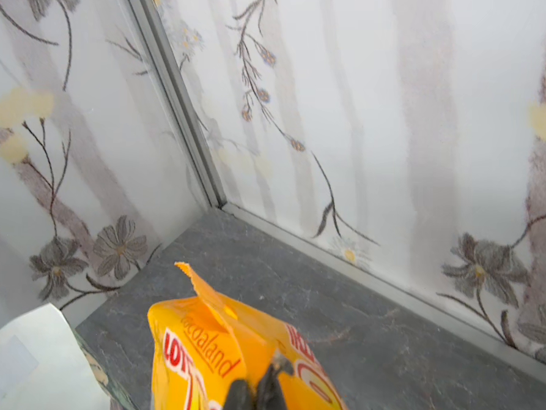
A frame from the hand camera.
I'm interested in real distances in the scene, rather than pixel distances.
The estimated distance from the spot at pixel x=497, y=357 to the spot at pixel x=44, y=220 is 64.6cm.
The camera's distance to the spot at pixel x=102, y=141 is greater than its distance to the spot at pixel x=497, y=357 by 14.2cm.
In this image, the depth of the spot at pixel x=541, y=216 is roughly 41.2cm.
The distance from the camera to the spot at pixel x=169, y=219 is 80.2cm.
Looking through the camera, the spot at pixel x=518, y=196 is about 41.6cm away.
The spot at pixel x=44, y=220 is at a depth of 63.5cm.
The distance between the lens and the spot at pixel x=241, y=6 is 50.5cm.
